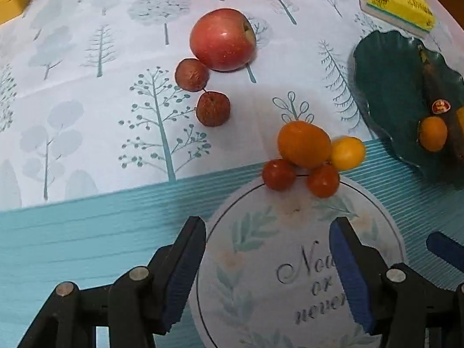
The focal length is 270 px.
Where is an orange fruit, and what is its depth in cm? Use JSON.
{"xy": [303, 144], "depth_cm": 20.7}
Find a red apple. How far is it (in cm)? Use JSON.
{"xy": [222, 40], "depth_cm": 22.0}
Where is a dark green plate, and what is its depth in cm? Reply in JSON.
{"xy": [387, 87], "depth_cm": 30.4}
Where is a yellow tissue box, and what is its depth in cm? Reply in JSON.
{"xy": [396, 1], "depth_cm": 34.2}
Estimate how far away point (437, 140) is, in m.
0.25
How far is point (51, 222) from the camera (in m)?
0.17
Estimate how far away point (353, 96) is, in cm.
29.0
